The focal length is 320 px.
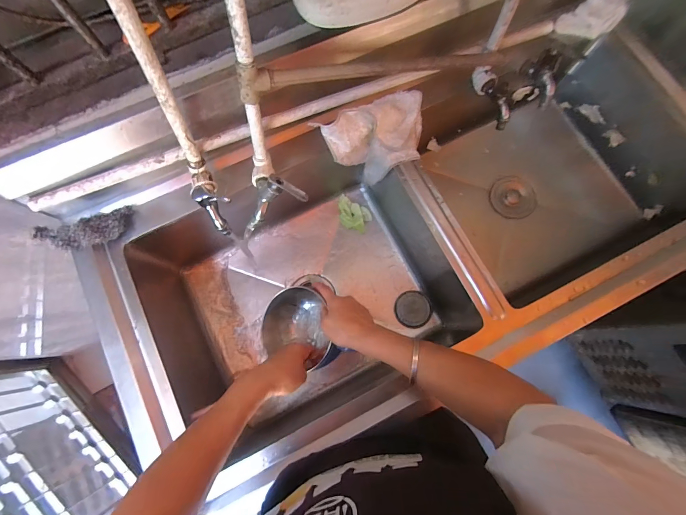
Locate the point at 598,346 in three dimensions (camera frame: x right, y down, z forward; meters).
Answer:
(0.834, 0.290, 1.029)

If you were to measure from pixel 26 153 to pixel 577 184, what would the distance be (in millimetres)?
1119

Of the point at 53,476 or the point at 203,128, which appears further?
the point at 53,476

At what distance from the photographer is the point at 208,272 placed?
76.2 centimetres

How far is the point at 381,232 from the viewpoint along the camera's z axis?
784 millimetres

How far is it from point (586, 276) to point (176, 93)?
736mm

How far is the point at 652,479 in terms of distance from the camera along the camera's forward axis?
0.214 meters

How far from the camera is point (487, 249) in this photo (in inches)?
29.89

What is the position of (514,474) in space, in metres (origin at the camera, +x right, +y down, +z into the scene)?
(0.132, 0.167, 0.243)

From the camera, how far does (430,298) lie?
754mm

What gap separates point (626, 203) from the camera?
0.736 meters

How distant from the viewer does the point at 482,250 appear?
0.761 m

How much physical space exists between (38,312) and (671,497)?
1.659 meters

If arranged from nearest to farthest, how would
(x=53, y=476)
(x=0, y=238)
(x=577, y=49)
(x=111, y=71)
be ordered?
(x=111, y=71) → (x=0, y=238) → (x=577, y=49) → (x=53, y=476)

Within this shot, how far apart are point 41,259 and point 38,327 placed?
0.819 feet

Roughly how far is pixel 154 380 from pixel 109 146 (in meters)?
0.382

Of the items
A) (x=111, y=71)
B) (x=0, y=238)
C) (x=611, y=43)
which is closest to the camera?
(x=111, y=71)

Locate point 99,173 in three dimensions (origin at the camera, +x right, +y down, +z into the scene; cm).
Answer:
(-37.5, -12.9, 48.8)

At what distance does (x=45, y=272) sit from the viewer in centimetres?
118.7

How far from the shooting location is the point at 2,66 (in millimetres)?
441

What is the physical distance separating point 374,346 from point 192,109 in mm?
451

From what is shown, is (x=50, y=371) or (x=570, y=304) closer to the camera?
(x=570, y=304)

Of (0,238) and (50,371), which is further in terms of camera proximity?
(50,371)
